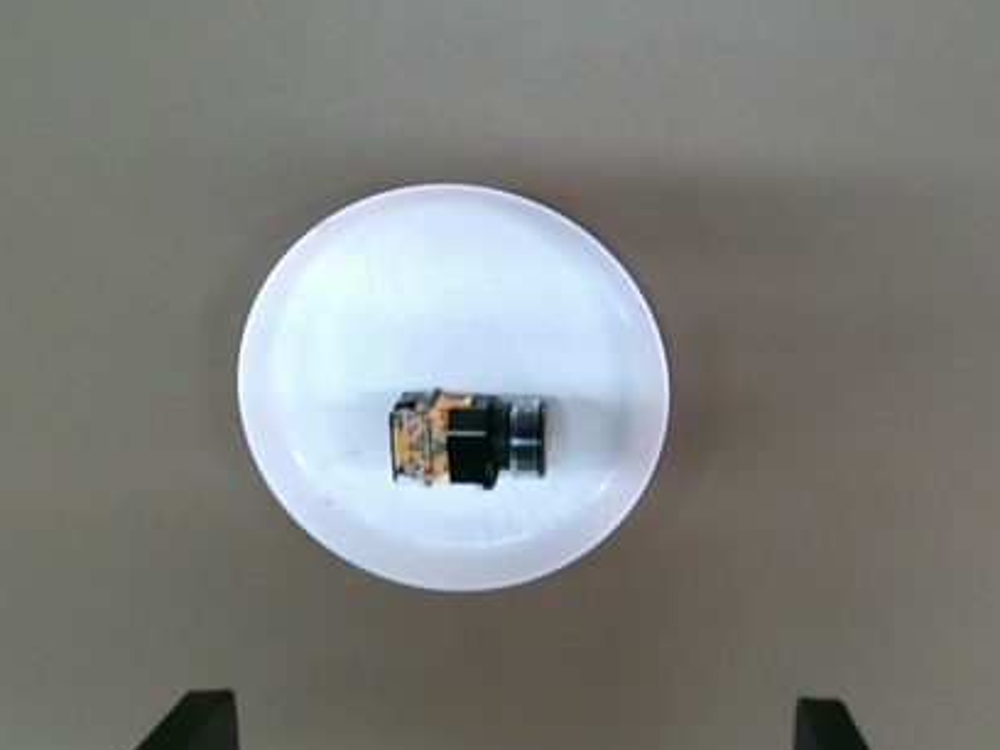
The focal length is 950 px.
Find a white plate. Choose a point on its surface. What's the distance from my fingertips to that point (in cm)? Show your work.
Where the fingertips would meet: pixel (524, 721), depth: about 16.4 cm
White plate: pixel (469, 287), depth: about 41.1 cm
Ahead = object depth - fingertip depth = 41.1 - 16.4 = 24.7 cm
Right of the fingertips: about -4.0 cm
Down from the fingertips: about -9.8 cm
Total distance = sqrt(ahead^2 + right^2 + down^2) = sqrt(24.7^2 + (-4.0)^2 + (-9.8)^2) = 26.9 cm
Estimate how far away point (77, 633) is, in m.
0.46
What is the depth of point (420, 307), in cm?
41.3
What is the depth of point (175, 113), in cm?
38.9
